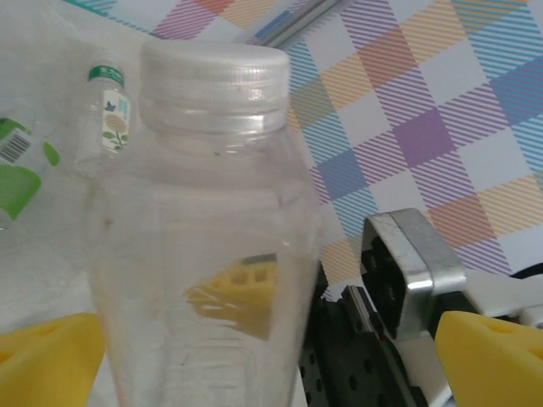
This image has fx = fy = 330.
Input: What's the offset between my fingertips and the bottle at (103, 119), per axis of my own frame? Use m.
Output: Looks like 0.168 m left, 0.002 m up and 0.276 m forward.
